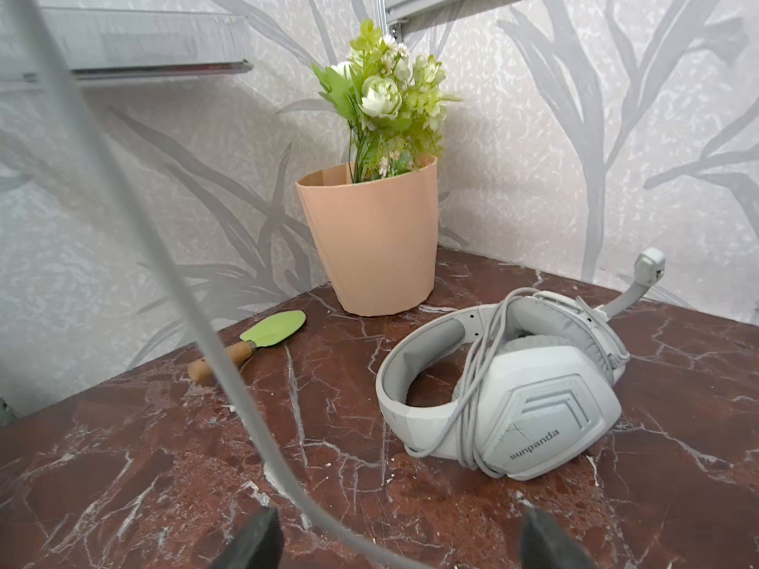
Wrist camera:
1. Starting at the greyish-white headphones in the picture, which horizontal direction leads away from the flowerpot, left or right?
Right.
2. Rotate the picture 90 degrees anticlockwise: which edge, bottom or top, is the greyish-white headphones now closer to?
Top.
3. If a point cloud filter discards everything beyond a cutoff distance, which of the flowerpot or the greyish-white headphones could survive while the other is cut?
The greyish-white headphones.
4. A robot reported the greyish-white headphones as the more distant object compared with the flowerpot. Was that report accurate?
No.
